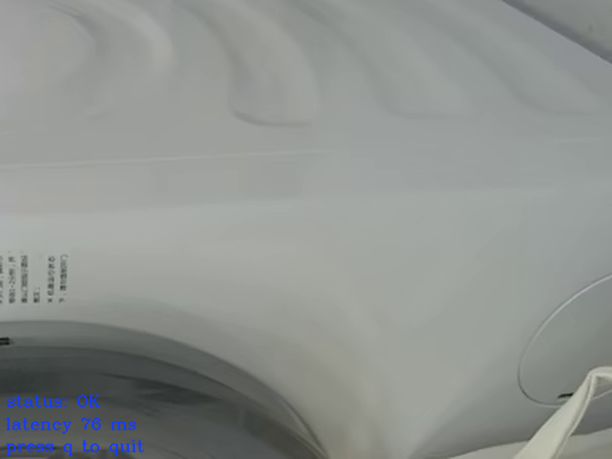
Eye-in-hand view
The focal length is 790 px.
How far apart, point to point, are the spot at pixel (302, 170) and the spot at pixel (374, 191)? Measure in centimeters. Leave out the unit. 4
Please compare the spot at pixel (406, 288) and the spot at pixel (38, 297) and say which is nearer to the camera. spot at pixel (38, 297)
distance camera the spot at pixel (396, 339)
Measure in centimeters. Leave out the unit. 51
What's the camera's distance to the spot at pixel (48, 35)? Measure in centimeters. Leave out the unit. 58
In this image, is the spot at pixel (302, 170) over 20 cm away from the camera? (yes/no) yes
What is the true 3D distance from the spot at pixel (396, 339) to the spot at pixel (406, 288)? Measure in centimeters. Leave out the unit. 4
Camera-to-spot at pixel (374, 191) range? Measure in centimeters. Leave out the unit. 45
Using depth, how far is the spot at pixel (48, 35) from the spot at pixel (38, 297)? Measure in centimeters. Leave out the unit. 26
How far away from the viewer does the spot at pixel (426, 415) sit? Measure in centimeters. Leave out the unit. 56
